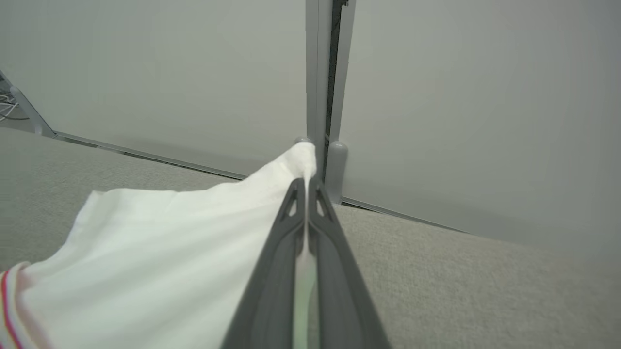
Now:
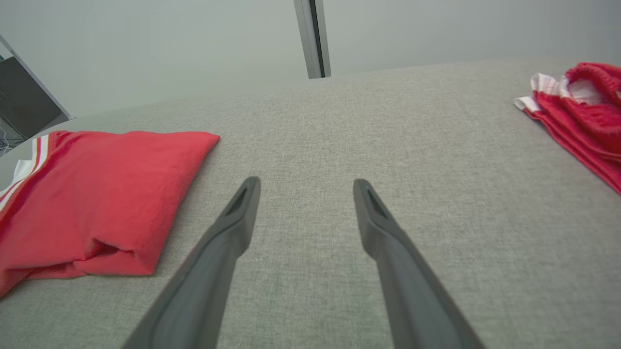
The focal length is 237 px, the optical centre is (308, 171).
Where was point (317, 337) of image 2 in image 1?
out of view
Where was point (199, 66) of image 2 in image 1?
[134, 78]
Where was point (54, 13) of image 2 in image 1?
out of view
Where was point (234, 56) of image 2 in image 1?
[183, 81]
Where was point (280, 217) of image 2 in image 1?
out of view
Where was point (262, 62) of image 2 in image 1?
[222, 100]
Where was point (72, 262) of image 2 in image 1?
out of view
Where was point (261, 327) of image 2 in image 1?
out of view
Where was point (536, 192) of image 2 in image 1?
out of view
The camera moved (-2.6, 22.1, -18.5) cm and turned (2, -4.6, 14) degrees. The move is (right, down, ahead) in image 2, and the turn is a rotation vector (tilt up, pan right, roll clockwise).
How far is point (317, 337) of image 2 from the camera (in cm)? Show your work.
Same point in image 1: out of view, so can't triangulate
Depth ≈ 12.0 cm
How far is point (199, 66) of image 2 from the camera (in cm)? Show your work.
Same point in image 1: (134, 78)
Lens distortion: small
Corrected for the turn = (134, 78) rotated by (-2, 4.6, -14) degrees = (148, 132)
Parallax in y = 132 - 66 = 66 px
Pixels from centre = 132 - 171 = -39 px
Depth = (focal length * move down - pixels from centre * move ahead) / parallax = (237 * 22.1 - (-39) * (-18.5)) / 66 = (5237.7 - 721.5) / 66 = 4516.2 / 66 = 68.4 cm
